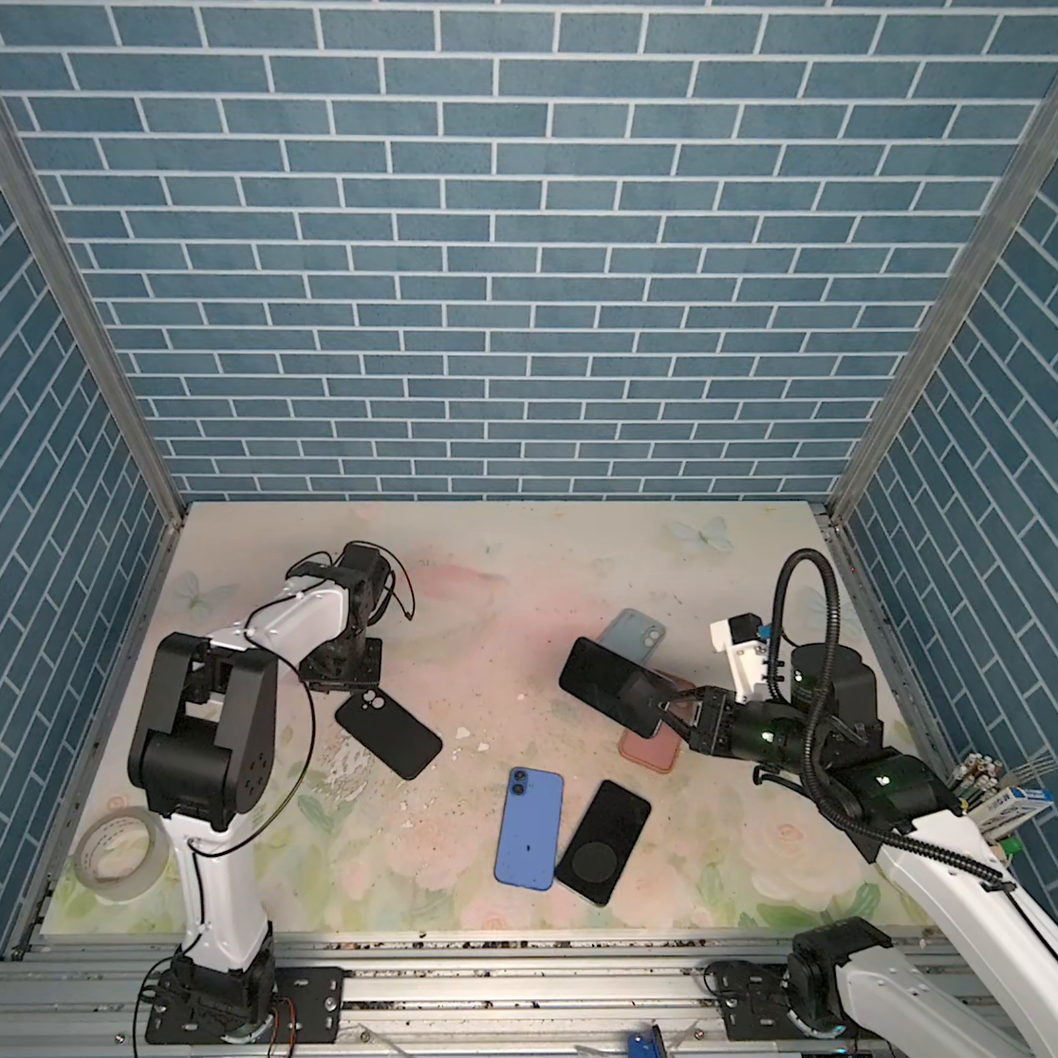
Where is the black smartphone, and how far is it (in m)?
(594, 859), 0.849 m
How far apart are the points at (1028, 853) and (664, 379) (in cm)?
78.3
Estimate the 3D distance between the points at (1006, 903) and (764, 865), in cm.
39.7
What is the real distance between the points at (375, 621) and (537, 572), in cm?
34.5
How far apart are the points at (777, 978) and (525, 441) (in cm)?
81.1
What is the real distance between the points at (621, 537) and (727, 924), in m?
0.616
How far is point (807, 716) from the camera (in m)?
0.599
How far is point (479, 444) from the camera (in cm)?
116.1
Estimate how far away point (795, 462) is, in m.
1.204
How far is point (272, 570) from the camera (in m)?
1.152
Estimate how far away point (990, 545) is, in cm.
91.4
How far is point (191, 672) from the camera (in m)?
0.536
